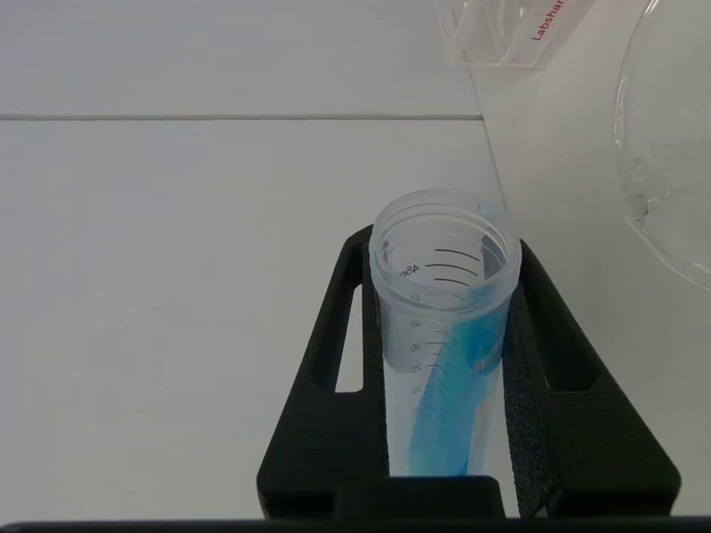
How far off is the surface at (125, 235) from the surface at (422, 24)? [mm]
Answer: 321
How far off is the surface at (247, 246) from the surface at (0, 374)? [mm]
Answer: 160
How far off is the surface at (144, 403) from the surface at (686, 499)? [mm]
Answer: 323
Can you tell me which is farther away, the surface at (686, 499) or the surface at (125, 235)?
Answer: surface at (125, 235)
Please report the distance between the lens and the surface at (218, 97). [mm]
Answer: 378
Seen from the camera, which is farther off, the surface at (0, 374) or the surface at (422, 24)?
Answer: surface at (422, 24)
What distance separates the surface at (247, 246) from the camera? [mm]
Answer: 347
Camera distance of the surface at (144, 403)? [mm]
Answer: 305
